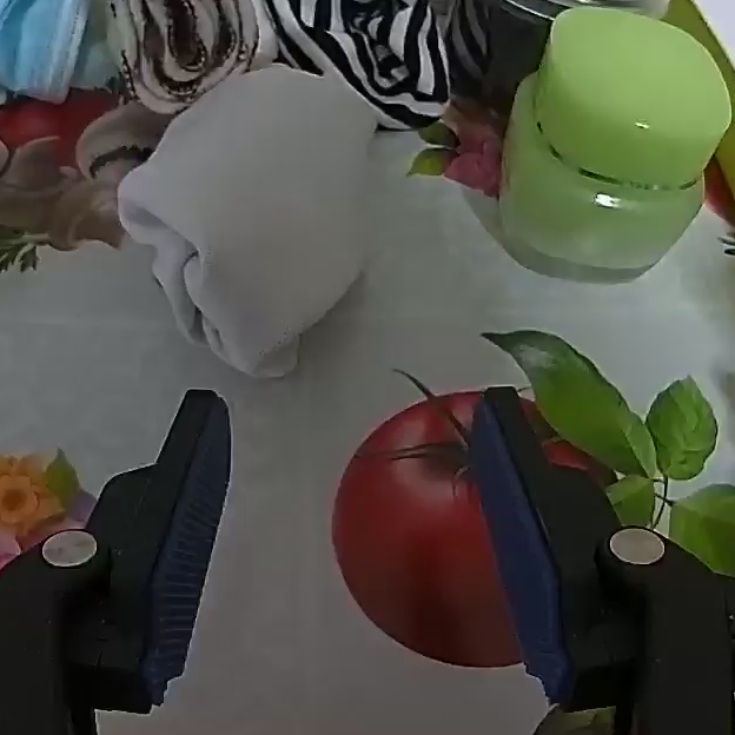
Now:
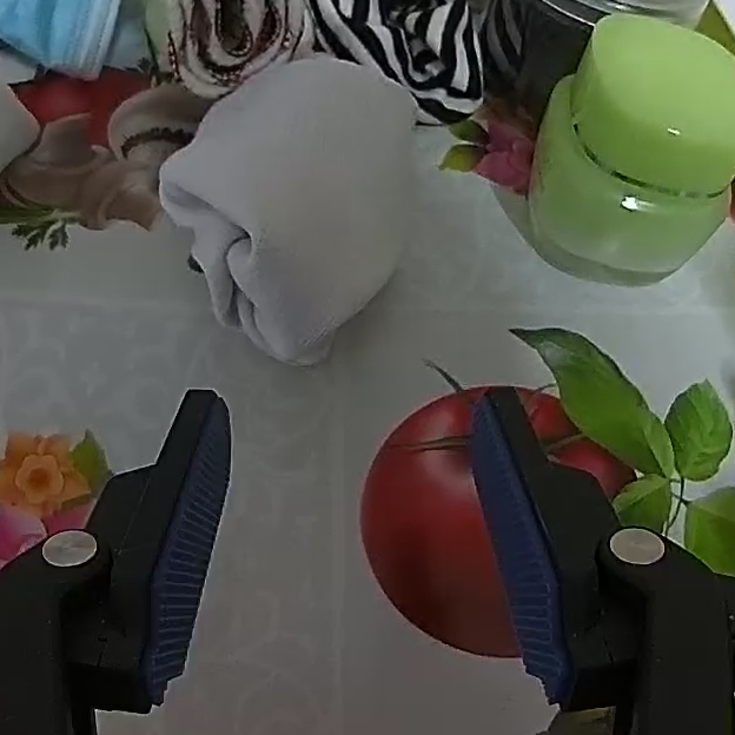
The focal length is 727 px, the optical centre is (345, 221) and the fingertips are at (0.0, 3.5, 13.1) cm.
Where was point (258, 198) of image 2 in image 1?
[210, 213]
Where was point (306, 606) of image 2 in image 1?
[279, 618]
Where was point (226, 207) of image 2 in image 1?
[176, 223]
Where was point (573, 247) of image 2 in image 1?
[545, 248]
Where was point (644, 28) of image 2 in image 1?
[607, 20]
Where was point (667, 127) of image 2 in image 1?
[634, 121]
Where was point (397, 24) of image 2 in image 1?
[360, 30]
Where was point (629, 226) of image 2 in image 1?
[603, 223]
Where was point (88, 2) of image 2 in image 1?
[53, 25]
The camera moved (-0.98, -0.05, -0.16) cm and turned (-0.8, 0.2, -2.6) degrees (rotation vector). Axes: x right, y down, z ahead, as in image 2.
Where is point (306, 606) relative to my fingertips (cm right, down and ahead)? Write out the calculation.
Match in image 1: (279, 618)
Lens distortion: too large to triangulate
Depth by eye ≈ 13.8 cm
Right of the camera ≈ -0.8 cm
Down from the camera ≈ 8.1 cm
Offset = (right, down, depth) - fingertips = (-0.8, 8.1, 13.8) - (0.0, 3.5, 13.1) = (-0.8, 4.6, 0.7) cm
Between the fingers? no
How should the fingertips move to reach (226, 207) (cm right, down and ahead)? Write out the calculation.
Match in image 1: (176, 223)
Lens distortion: small
Without the rotation = (176, 223) rotated by (0.8, -0.2, 2.6) degrees = (174, 205)
Shift in x = 174 - 226 = -52 px
Pixels from centre = 174 - 345 = -171 px
Depth = (focal length × move right - pixels from centre × move ahead) / shift = (727 × (-0.98) - (-171) × (-0.16)) / (-52) = (-712.46 - 27.36) / (-52) = -739.82 / (-52) = 14.2 cm
Right of the camera = (x - centre x) × depth / focal length = (226 - 345) × 14.2 / 727 = -2.3 cm
Down from the camera = (y - centre y) × depth / focal length = (207 - 221) × 14.2 / 727 = -0.3 cm
Offset = (right, down, depth) - fingertips = (-2.3, -0.3, 14.2) - (0.0, 3.5, 13.1) = (-2.3, -3.8, 1.1) cm
Between the fingers? no
